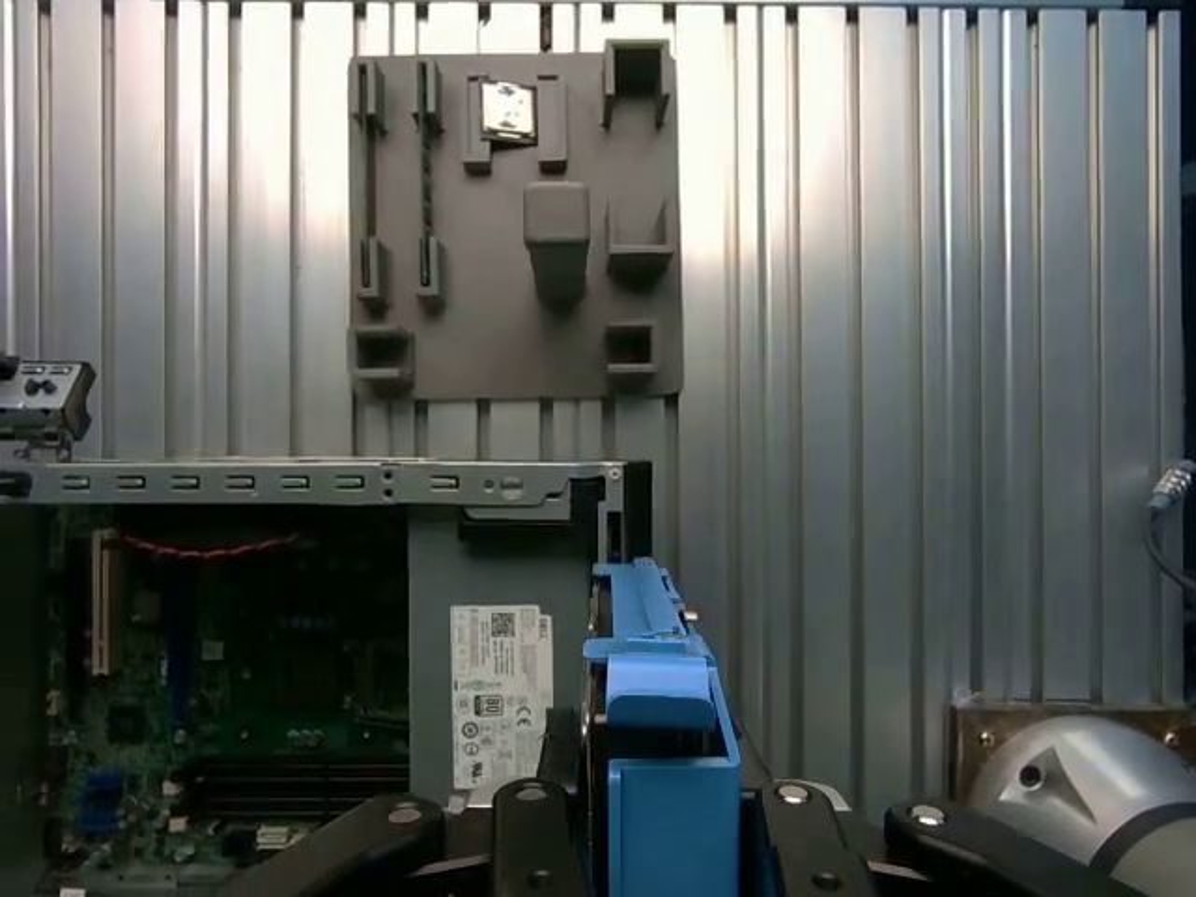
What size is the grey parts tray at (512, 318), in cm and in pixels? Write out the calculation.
Actual size ~ 21.7 cm
Opposite edges: (509, 55), (517, 397)
Apparent size = sqrt((517 - 509)**2 + (397 - 55)**2) = 342 px
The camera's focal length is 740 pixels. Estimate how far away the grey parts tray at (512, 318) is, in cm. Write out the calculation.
Distance from the camera = focal length * actual size / apparent size = 740 * 21.7 / 342 = 47.0 cm
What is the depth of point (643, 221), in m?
0.464
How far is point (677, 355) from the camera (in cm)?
46.7
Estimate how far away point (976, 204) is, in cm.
48.0
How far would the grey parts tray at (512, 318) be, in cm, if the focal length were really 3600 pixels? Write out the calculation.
Distance from the camera = focal length * actual size / apparent size = 3600 * 21.7 / 342 = 228.4 cm
